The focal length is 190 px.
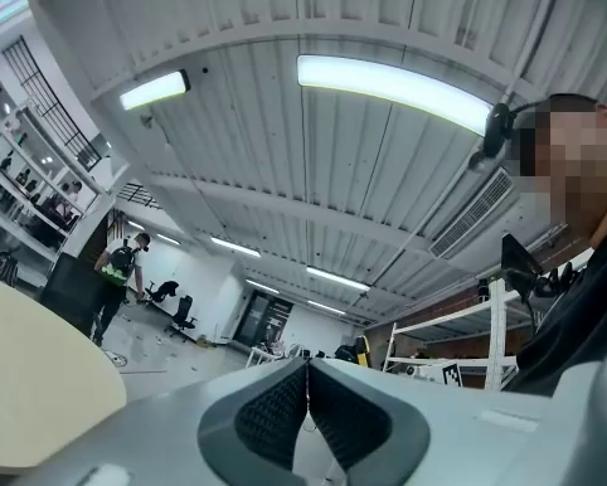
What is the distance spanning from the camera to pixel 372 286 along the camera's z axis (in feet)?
12.714

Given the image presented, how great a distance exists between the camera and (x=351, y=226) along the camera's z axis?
2.361 meters

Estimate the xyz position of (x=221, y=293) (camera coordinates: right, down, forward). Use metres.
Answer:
(-2.229, 1.344, 4.750)

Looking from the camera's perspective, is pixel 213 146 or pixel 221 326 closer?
pixel 213 146

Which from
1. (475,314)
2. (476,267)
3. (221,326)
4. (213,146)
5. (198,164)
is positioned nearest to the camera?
(475,314)

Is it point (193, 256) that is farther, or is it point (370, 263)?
point (193, 256)

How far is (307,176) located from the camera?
2.144 metres

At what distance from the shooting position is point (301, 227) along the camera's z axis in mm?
3094

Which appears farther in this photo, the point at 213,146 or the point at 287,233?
the point at 287,233

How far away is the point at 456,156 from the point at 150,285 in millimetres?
6992

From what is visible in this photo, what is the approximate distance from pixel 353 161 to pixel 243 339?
15.437 feet

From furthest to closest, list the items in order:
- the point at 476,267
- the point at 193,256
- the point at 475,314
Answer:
the point at 193,256, the point at 476,267, the point at 475,314

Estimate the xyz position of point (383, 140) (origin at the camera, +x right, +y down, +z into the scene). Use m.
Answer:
(0.674, -0.890, 1.477)

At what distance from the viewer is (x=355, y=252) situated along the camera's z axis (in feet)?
10.192

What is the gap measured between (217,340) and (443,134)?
5.686m

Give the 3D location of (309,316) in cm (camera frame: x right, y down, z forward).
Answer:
(15.0, 196.7, 481.7)

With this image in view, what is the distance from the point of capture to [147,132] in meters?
2.278

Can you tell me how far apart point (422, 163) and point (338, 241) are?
178.9 centimetres

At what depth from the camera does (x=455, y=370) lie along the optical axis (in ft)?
0.796

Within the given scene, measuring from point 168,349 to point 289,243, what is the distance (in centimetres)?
322.9

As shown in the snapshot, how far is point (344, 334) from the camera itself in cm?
459.0

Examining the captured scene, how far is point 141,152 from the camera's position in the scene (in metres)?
2.767

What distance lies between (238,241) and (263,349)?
2.687 metres
